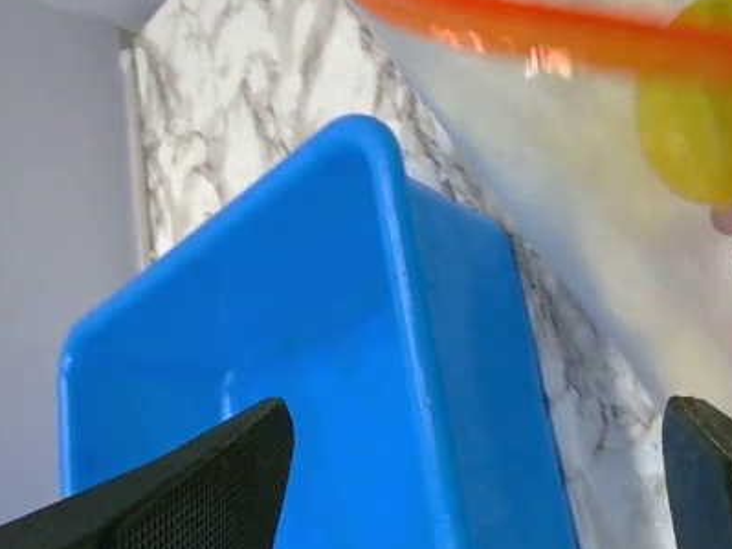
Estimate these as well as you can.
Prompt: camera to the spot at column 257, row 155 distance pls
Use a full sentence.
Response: Seen from the camera, the spot at column 257, row 155 lies at a depth of 72.0 centimeters.

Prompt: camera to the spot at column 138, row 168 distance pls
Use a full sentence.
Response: Seen from the camera, the spot at column 138, row 168 lies at a depth of 89.8 centimeters.

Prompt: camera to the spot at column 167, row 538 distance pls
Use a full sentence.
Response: Seen from the camera, the spot at column 167, row 538 lies at a depth of 9.8 centimeters.

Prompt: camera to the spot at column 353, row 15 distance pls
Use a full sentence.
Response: Seen from the camera, the spot at column 353, row 15 lies at a depth of 63.8 centimeters.

